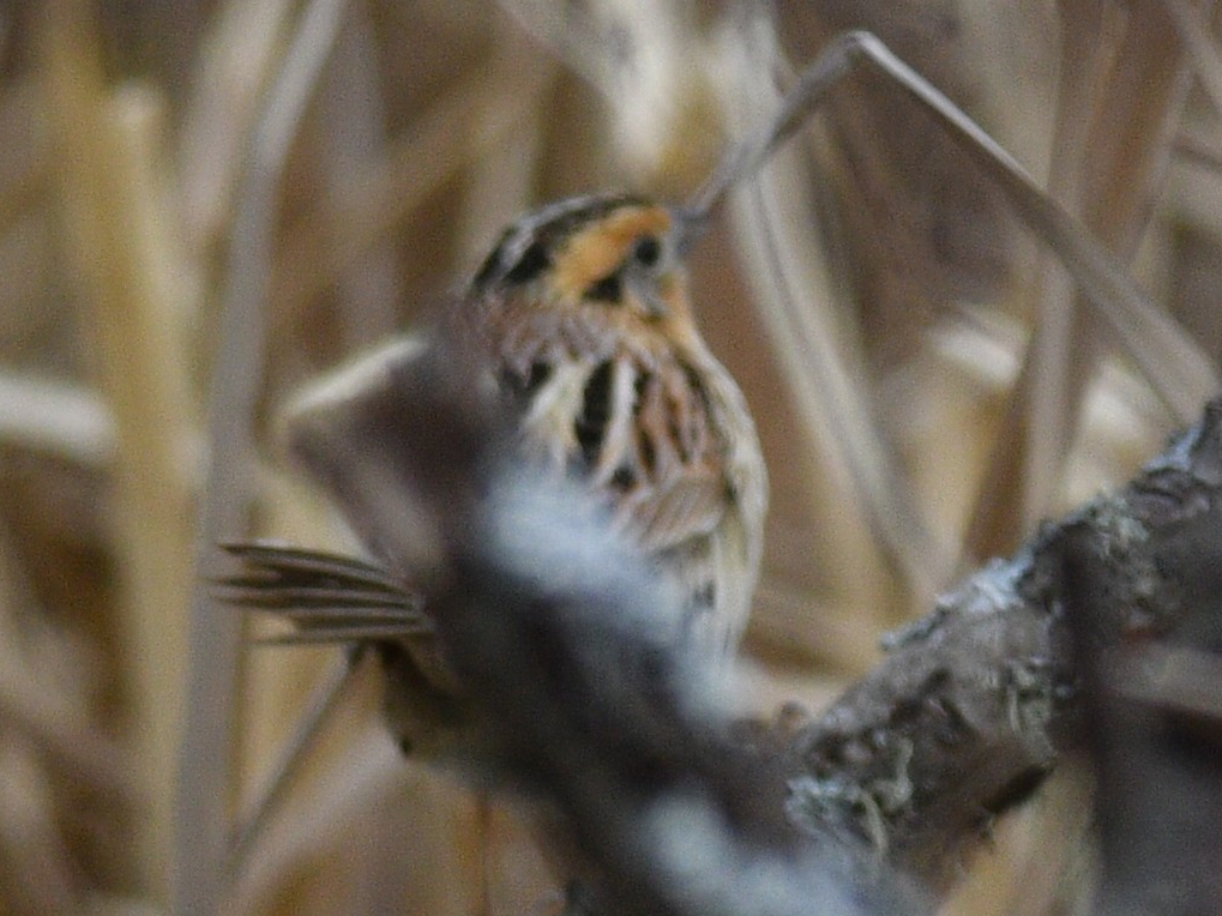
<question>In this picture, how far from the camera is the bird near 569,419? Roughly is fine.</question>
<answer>The depth is 44 cm.</answer>
